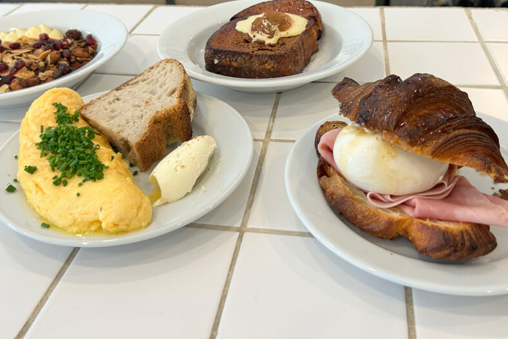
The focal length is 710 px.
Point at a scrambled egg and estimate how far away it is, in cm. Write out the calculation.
Location: (94, 195)
Edge pixels: (24, 115), (125, 231)
Apparent size = sqrt((125 - 24)^2 + (231 - 115)^2) = 154 px
True size ≈ 12.0 cm
Depth = focal length * true size / apparent size = 710 * 12.0 / 154 = 55.3 cm
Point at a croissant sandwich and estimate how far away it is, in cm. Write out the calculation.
Location: (413, 166)
Edge pixels: (333, 94), (496, 241)
Apparent size = sqrt((496 - 333)^2 + (241 - 94)^2) = 219 px
True size ≈ 16.3 cm
Depth = focal length * true size / apparent size = 710 * 16.3 / 219 = 52.8 cm
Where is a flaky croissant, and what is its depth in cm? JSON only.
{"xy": [423, 120], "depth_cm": 51.5}
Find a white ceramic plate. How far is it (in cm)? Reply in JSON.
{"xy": [163, 215], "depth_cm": 56.0}
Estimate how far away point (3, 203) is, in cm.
57.1
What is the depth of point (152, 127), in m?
0.635
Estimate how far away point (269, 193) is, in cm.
60.8
